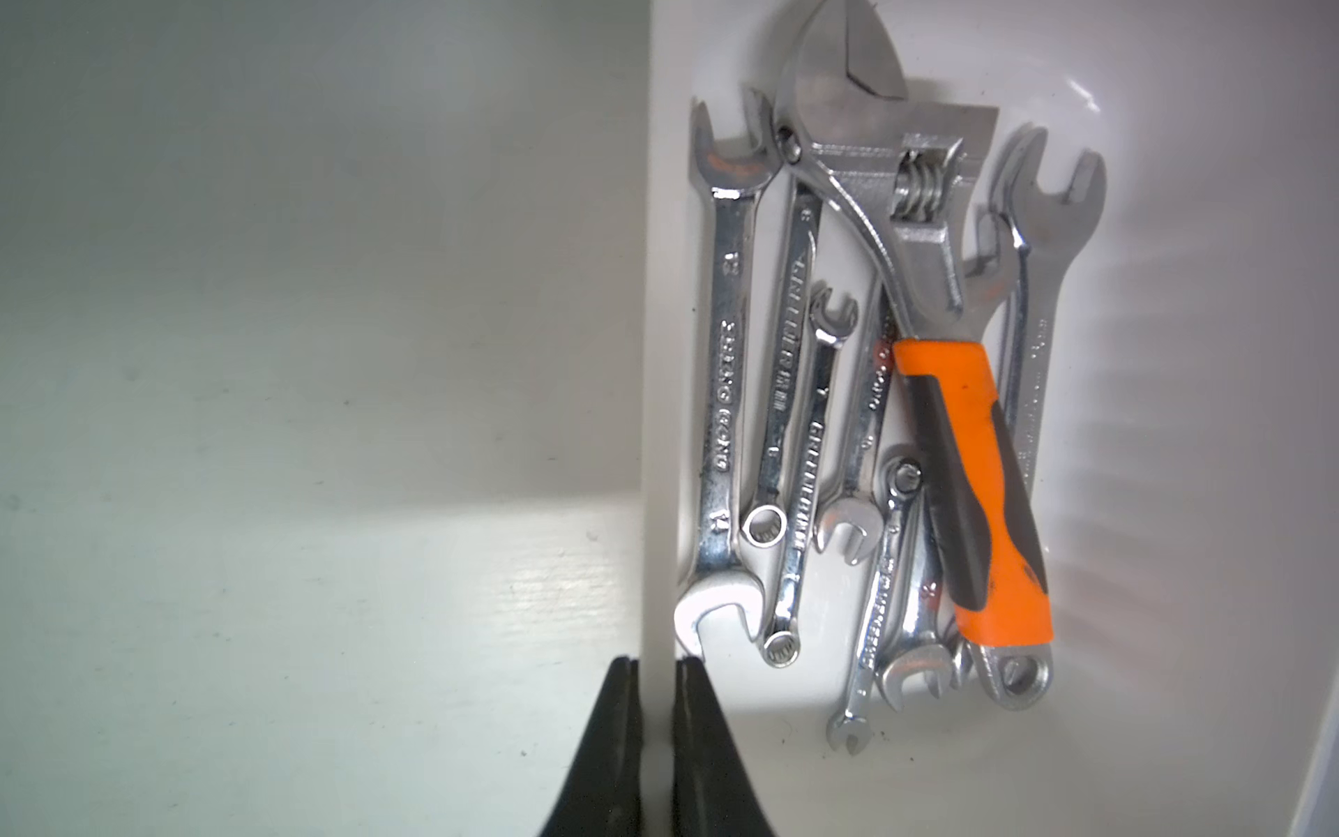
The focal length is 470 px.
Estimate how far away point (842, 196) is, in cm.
12.9
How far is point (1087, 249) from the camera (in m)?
0.148
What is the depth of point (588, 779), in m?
0.063
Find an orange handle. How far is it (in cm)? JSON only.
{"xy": [968, 478], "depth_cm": 13.8}
